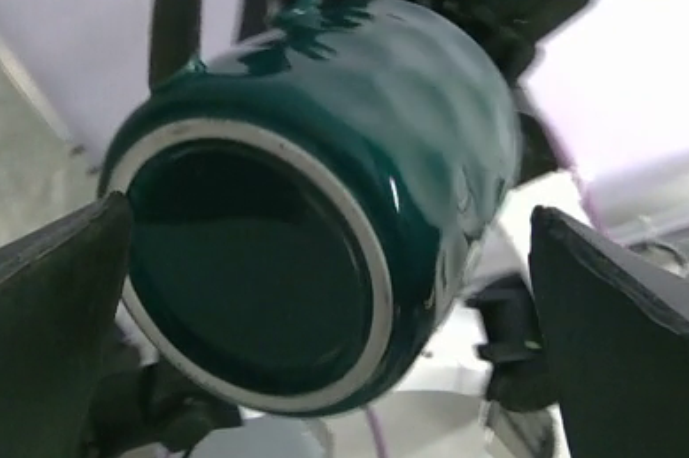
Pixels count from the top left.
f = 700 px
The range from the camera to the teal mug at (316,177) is 133 millimeters.
